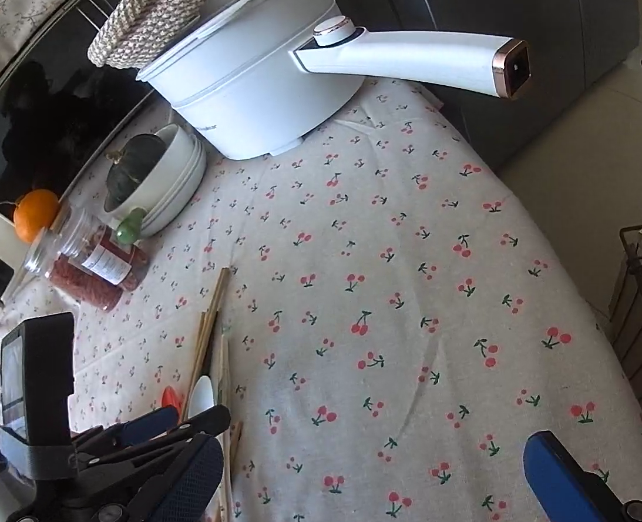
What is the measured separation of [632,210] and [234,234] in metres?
0.629

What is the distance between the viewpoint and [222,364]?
27.7 centimetres

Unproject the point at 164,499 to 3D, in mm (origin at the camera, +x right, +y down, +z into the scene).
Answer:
(-42, 55, 69)

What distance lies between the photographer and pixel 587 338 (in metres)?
0.157

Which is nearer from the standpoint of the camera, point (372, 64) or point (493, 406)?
point (493, 406)

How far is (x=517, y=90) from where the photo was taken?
0.617ft

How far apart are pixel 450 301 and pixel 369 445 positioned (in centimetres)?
10.2

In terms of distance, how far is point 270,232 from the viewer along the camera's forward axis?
1.120ft

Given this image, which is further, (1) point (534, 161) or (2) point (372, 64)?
(1) point (534, 161)

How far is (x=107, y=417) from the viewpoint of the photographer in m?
0.345

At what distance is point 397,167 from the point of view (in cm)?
30.4

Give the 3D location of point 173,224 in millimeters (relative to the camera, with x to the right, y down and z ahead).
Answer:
(-197, -55, 456)

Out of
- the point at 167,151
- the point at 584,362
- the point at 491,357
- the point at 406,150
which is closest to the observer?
the point at 584,362

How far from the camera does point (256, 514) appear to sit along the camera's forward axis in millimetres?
199

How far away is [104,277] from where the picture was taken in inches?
15.92

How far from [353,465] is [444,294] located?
12.1cm

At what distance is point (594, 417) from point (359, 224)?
21.7 centimetres

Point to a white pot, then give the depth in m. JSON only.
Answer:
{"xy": [255, 90], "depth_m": 0.332}
